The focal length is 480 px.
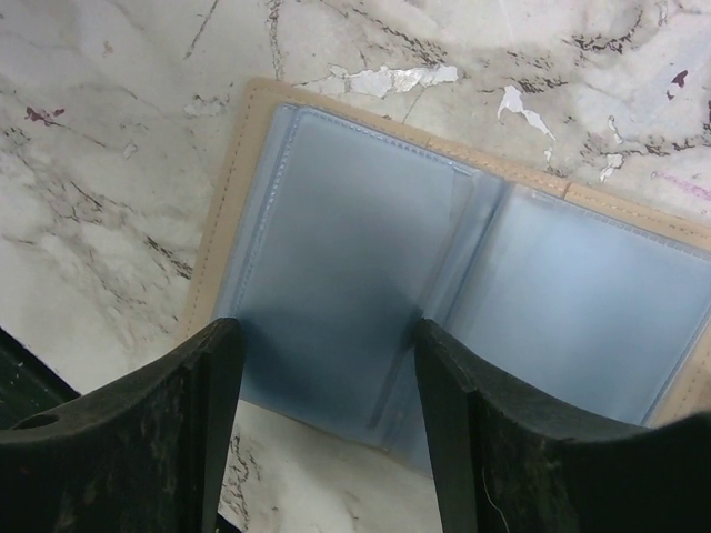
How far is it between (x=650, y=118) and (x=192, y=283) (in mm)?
151

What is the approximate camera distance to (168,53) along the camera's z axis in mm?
153

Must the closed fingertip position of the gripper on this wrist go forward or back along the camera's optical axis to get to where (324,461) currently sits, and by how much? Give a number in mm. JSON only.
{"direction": "forward", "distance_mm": 21}

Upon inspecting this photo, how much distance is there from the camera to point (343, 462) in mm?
169

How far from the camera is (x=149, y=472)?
8.0 centimetres

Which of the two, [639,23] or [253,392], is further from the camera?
[253,392]

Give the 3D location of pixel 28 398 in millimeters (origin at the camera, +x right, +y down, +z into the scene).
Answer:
(-126, 51, 180)

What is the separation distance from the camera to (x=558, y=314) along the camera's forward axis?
0.493 ft

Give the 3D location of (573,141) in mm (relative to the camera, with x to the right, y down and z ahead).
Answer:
(64, -37, 144)

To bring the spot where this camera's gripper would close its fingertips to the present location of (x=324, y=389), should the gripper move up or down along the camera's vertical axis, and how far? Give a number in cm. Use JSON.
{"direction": "down", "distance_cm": 2.2}

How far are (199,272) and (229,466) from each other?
0.239 ft

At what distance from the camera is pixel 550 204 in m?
0.146

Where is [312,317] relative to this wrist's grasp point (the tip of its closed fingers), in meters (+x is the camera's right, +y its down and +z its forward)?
(-0.005, -0.003, 0.008)

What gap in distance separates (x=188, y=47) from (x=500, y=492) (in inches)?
5.93

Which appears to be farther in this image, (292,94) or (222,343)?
(292,94)

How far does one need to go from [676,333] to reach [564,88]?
0.268 feet

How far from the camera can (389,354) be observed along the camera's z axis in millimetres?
157

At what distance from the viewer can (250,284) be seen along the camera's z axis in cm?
15.9

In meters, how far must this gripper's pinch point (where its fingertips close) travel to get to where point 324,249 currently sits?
0.026

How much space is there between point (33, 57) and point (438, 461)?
0.178 meters

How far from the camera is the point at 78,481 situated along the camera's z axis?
59 mm

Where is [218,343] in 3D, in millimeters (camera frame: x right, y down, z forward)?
(-35, 20, 122)

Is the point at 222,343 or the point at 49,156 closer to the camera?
the point at 222,343

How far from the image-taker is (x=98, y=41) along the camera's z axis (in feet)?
0.507

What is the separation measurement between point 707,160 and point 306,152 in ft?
0.385
